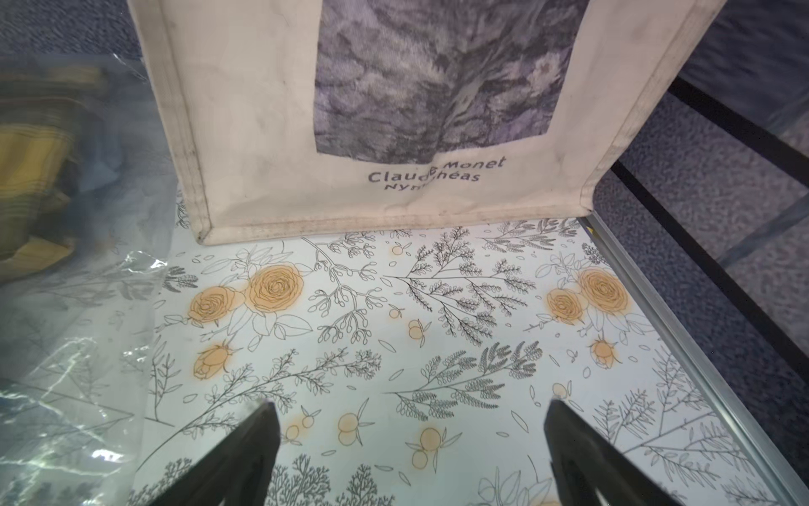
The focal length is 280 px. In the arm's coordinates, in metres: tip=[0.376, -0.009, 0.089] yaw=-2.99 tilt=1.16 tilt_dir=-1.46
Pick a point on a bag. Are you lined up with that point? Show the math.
Bag: pixel (346, 114)
Where the gripper would land, going straight down: (397, 453)
Error right in the image ≈ -0.037 m
Error up in the image ≈ 0.139 m
Image right, in the arm's axes = (cos(yaw), sin(yaw)) = (cos(-2.99), sin(-2.99)) = (-0.989, -0.151)
Image up, in the arm's axes = (-sin(yaw), cos(yaw)) = (0.151, -0.989)
Move = error right × image right + error up × image up = -0.037 × (-0.989, -0.151) + 0.139 × (0.151, -0.989) = (0.058, -0.132) m
New position = tip + move = (0.376, -0.009) + (0.058, -0.132) = (0.434, -0.141) m
Length of the move = √(0.058² + (-0.132)²) = 0.144 m
Lined up (within 0.02 m)? 0.144 ≥ 0.02, so no
